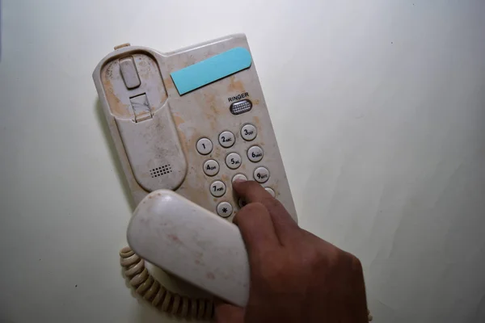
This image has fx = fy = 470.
- Would you mind estimating how wide the coiled telephone cord at pixel (161, 293) is? Reply in plain English.
- Best guess: 0.015m.
- How much jaw opening does the telephone keypad at pixel (233, 165) require? Reply in plain English.
- About 0.052m, judging by the image.
- What's the minimum gripper opening that fits around the wall-mounted telephone at pixel (190, 163)? Reply in plain English.
- Around 0.125m across.
- What is the true length of the wall-mounted telephone at pixel (190, 163), not its size in pixels? Reply in plain English.
- Approximately 0.211m.
- How long does the blue sticker measure from end to end? Reply in plain English.
- It's 0.063m long.
